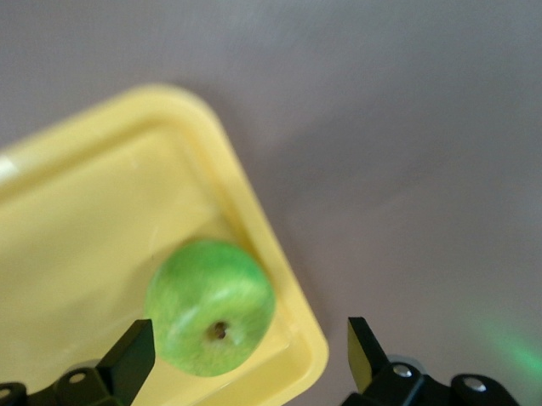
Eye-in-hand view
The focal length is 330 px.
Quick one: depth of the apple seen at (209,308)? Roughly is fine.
approx. 18 cm
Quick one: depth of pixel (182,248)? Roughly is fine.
approx. 22 cm
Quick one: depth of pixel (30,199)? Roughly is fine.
approx. 19 cm
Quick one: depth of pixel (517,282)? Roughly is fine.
approx. 36 cm
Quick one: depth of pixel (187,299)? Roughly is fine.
approx. 18 cm
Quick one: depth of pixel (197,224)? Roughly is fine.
approx. 23 cm
